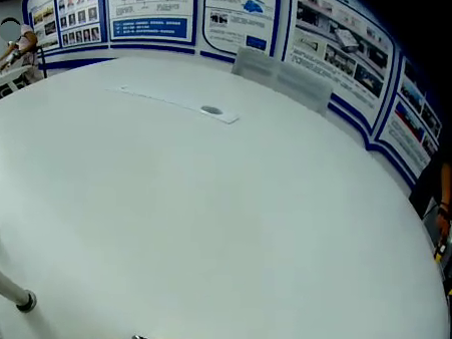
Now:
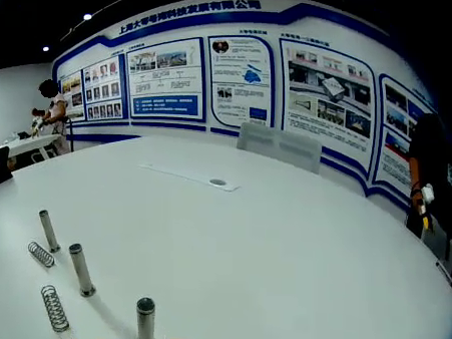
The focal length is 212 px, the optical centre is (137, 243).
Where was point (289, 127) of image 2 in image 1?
[290, 62]
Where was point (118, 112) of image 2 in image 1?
[96, 36]
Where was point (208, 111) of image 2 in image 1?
[199, 35]
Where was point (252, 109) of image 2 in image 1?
[249, 38]
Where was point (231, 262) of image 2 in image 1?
[231, 242]
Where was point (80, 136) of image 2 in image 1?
[54, 64]
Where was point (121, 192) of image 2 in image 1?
[83, 125]
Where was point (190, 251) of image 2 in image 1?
[173, 222]
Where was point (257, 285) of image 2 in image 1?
[265, 285]
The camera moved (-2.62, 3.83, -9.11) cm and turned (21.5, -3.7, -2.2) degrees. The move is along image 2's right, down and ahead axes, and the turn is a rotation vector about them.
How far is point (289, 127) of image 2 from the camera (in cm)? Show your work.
Match in image 1: (290, 62)
Lens distortion: too large to triangulate
Depth by eye ≈ 133.9 cm
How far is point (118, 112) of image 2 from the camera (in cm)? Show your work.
Match in image 1: (96, 36)
Lens distortion: too large to triangulate
Depth by eye ≈ 274.9 cm
